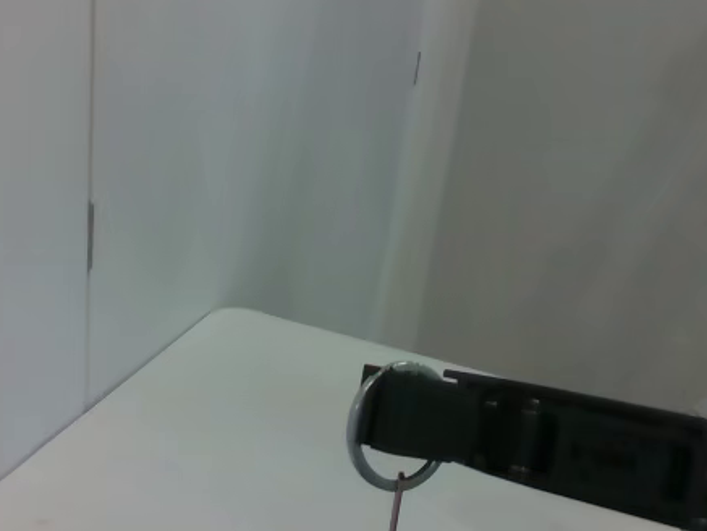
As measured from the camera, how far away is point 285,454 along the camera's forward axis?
625mm

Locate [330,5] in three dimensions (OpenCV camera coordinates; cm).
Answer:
(-2.0, -22.1, 85.6)

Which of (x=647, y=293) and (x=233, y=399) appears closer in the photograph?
(x=233, y=399)

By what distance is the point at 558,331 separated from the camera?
1.527 metres

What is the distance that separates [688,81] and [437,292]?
0.457 meters

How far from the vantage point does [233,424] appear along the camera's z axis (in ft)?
2.129

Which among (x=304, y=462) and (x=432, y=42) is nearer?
(x=304, y=462)

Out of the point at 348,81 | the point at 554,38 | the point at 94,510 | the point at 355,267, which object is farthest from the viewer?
the point at 554,38

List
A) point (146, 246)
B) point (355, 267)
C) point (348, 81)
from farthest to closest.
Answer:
1. point (355, 267)
2. point (348, 81)
3. point (146, 246)

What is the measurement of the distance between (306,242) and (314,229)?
18 mm

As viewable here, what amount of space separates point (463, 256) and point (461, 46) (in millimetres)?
318

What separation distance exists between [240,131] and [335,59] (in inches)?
7.38

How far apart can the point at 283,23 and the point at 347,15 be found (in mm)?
142

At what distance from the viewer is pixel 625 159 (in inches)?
56.54

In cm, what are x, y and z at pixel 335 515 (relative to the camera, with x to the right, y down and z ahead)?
(-1.0, 14.7, 57.2)

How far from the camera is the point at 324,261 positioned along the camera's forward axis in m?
1.034

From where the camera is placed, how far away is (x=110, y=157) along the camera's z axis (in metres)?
0.582

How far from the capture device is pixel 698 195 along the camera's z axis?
1438mm

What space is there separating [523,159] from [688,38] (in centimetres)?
26.4

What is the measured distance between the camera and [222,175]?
2.418 ft

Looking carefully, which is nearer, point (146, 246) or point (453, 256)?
point (146, 246)

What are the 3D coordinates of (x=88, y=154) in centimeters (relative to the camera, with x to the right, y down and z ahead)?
(-15.0, -6.3, 55.8)

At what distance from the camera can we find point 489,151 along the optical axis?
1457mm
